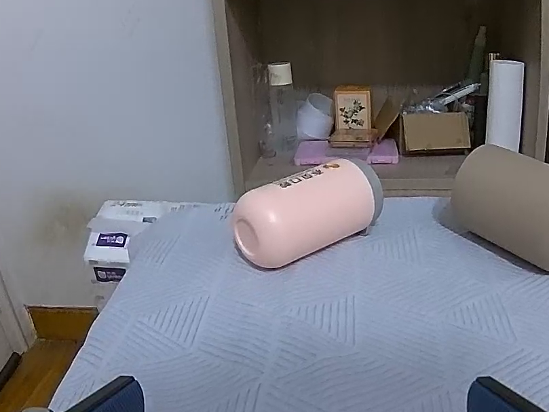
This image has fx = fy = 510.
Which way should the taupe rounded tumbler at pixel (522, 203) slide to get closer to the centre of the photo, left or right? Left.
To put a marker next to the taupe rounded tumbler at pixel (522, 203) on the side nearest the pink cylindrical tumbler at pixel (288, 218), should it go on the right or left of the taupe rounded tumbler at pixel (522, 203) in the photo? Left.
